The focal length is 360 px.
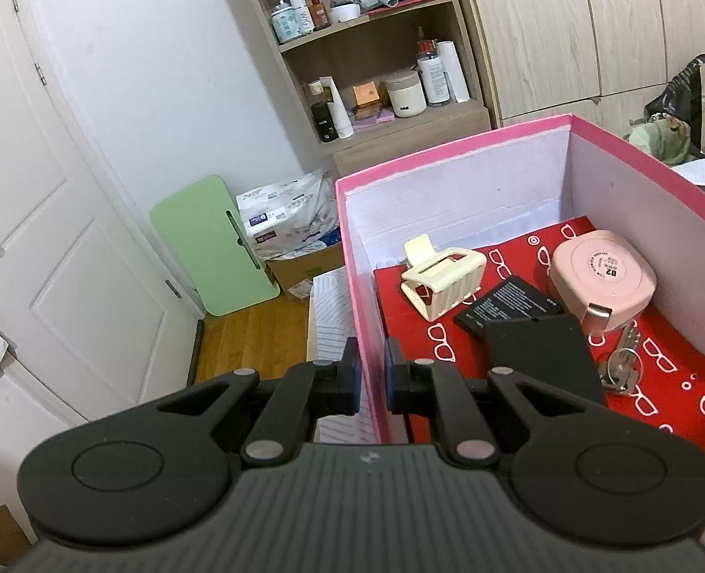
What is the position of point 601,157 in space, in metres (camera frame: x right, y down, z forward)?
(0.190, -0.095, 0.212)

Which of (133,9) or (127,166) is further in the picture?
(127,166)

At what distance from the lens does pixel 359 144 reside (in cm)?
91.4

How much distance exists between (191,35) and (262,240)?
78.3cm

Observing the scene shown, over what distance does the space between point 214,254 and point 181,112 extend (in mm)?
594

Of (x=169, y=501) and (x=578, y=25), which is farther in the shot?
(x=578, y=25)

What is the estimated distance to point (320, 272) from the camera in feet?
4.312

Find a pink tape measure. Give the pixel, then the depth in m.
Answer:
(604,277), 0.199 m

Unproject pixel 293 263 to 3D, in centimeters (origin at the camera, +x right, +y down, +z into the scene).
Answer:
(-21.5, -8.2, 130.2)

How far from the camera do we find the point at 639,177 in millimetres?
177

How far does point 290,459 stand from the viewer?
0.197 feet

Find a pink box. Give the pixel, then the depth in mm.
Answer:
(457, 150), 246 mm

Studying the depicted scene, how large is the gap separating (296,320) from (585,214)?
1.237 m

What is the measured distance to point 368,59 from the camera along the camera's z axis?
1.001m

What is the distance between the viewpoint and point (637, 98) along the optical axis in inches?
31.00

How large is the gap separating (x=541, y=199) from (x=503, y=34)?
0.732 meters

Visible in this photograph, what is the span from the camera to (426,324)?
235 mm

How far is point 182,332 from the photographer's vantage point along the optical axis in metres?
1.429

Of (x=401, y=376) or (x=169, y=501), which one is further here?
(x=401, y=376)
